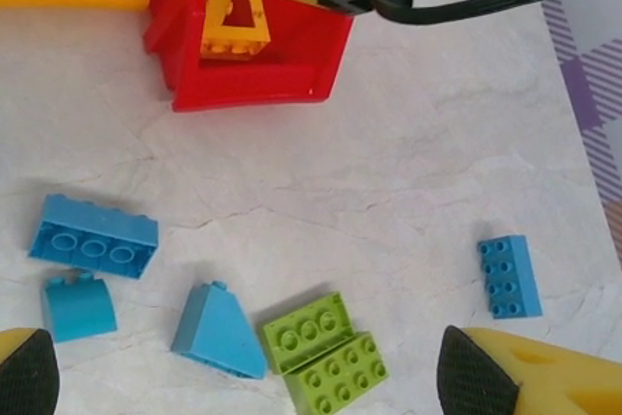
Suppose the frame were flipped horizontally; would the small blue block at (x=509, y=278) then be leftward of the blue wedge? yes
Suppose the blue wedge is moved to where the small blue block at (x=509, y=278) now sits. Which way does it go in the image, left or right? right
